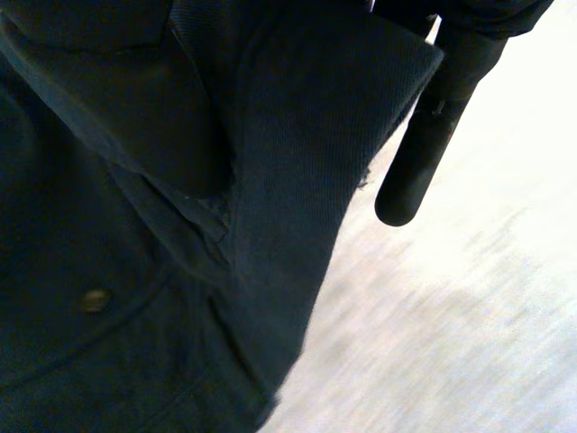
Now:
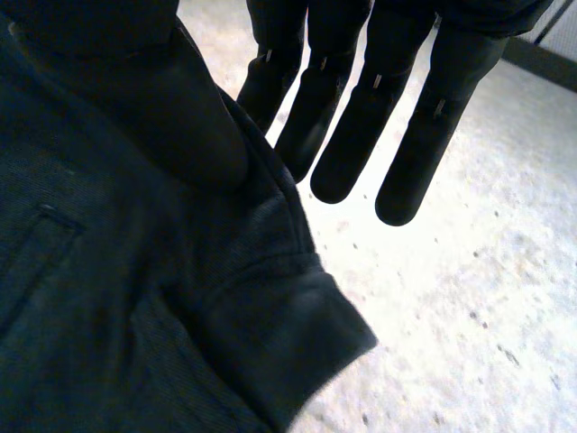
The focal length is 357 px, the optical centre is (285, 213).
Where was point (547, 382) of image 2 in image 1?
out of view
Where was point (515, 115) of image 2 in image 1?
out of view
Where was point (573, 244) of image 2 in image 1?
out of view
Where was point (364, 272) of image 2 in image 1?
[524, 182]
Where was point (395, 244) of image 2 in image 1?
[563, 156]
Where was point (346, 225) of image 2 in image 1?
[507, 134]
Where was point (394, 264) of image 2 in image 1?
[560, 176]
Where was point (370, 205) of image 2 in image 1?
[536, 114]
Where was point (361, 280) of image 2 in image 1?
[520, 189]
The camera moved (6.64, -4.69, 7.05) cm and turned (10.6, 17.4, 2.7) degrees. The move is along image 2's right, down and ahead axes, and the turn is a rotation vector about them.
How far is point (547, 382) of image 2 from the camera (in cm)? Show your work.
Match in image 1: out of view, so can't triangulate
Depth ≈ 52.6 cm
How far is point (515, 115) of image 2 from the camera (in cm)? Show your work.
Match in image 1: out of view, so can't triangulate
Depth ≈ 96.8 cm
